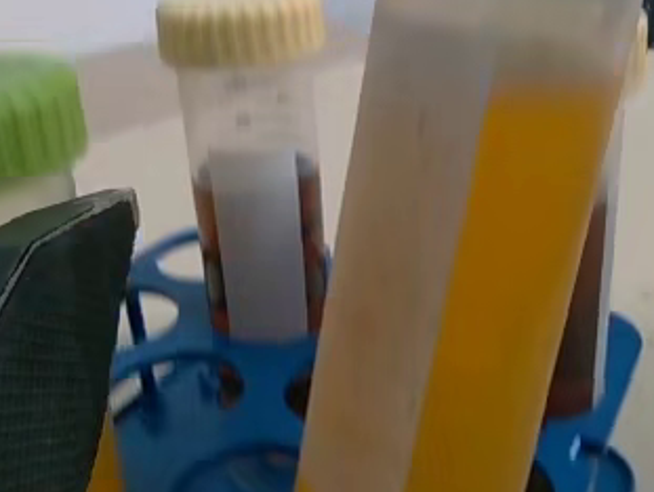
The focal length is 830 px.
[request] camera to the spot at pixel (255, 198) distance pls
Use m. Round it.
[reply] roughly 0.18 m
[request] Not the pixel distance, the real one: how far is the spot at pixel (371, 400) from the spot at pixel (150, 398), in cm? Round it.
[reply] roughly 9 cm
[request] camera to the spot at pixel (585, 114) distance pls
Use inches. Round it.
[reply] roughly 3 in
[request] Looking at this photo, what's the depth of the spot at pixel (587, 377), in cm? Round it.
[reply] roughly 15 cm
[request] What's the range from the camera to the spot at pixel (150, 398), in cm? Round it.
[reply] roughly 17 cm
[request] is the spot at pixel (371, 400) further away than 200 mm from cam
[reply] no
